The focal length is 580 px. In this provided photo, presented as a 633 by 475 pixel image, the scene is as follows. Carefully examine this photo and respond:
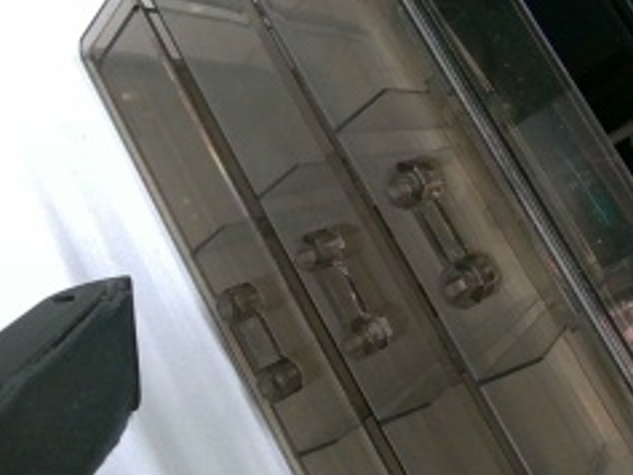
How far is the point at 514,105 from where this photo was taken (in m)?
0.243

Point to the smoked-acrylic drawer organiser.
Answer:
(380, 241)

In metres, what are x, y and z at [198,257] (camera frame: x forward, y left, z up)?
(0.185, 0.037, -0.006)

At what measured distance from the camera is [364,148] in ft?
0.476

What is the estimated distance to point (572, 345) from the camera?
0.407ft

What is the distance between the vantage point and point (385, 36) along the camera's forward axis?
0.137 m

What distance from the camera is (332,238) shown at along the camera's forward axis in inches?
6.00

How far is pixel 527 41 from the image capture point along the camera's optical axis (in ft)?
0.773

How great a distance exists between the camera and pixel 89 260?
0.546 feet

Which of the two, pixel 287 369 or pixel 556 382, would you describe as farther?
pixel 287 369

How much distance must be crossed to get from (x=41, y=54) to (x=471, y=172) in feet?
0.471

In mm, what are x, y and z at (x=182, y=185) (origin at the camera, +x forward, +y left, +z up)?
(183, 41, 16)

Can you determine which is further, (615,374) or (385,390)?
(385,390)

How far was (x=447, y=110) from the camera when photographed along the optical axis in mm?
132

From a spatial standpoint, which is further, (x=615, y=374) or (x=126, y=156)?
(x=126, y=156)

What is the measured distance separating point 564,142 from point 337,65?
5.15 inches

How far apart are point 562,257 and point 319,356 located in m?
0.071

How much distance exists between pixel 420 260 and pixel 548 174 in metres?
0.128
